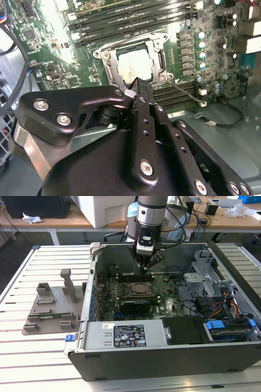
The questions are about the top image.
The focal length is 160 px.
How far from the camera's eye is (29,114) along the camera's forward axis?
66mm

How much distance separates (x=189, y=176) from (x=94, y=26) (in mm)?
194

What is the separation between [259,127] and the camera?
19.8 cm

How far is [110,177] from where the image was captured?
6.2 cm

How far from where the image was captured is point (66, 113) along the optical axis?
75 millimetres

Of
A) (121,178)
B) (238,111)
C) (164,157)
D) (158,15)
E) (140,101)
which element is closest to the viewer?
(121,178)

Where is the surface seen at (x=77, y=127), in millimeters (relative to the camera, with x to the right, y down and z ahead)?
(-24, 14, 74)

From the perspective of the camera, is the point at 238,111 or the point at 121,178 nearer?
the point at 121,178

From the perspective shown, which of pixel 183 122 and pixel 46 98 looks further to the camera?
pixel 183 122

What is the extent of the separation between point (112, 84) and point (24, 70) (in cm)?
11.3

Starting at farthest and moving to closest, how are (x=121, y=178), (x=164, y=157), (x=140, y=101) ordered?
(x=140, y=101)
(x=164, y=157)
(x=121, y=178)

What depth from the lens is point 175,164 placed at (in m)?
0.078

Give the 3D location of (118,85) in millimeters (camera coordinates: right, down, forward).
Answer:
(-16, -17, 236)

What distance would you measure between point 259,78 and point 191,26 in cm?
12.0

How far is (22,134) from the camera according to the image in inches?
2.78

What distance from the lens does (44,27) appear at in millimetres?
203

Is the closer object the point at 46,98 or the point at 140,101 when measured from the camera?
the point at 46,98

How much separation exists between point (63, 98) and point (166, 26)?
176 millimetres

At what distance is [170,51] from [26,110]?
0.197 metres

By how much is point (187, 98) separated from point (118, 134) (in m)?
0.198

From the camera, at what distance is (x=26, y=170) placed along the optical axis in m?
0.231

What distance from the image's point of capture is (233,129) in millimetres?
209

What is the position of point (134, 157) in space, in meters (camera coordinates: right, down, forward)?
(0.002, 0.025, 0.067)
